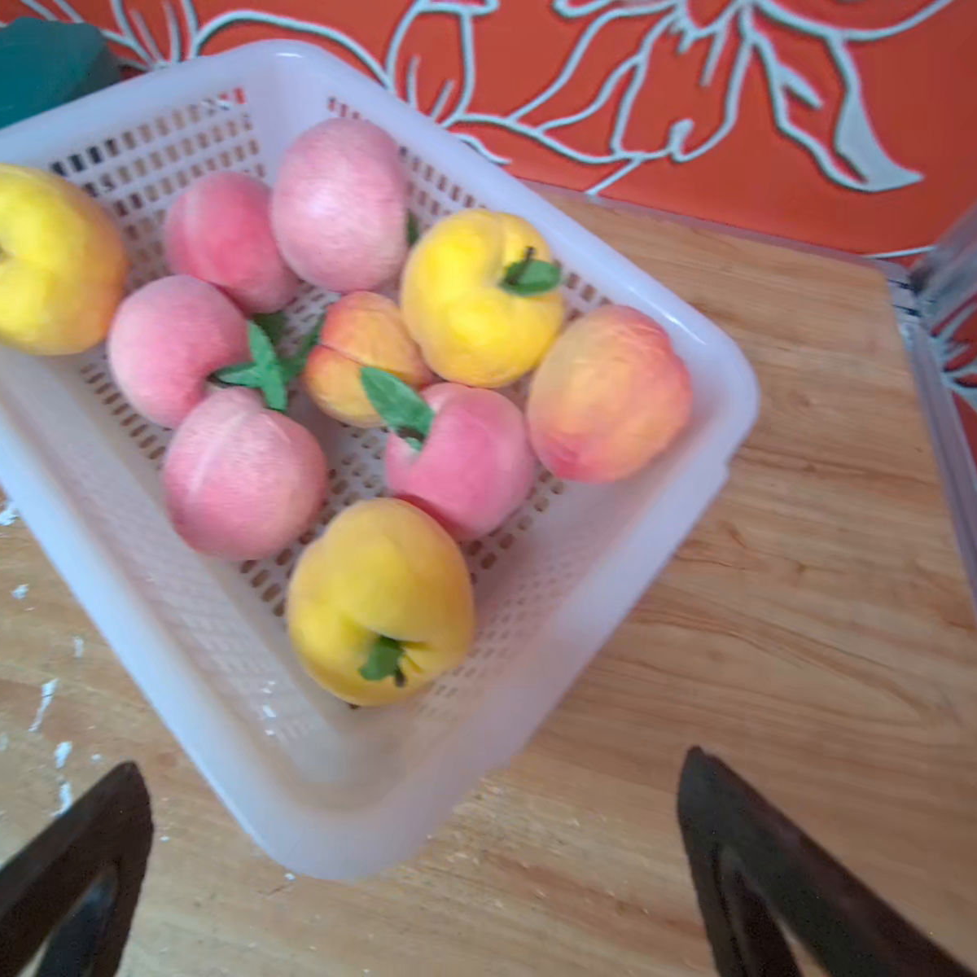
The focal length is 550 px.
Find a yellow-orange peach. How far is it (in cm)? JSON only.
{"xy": [608, 409], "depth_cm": 22.9}
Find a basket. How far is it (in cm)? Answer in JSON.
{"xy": [288, 755], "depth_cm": 17.3}
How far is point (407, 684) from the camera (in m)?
0.219
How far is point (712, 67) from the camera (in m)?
0.408
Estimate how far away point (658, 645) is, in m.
0.295
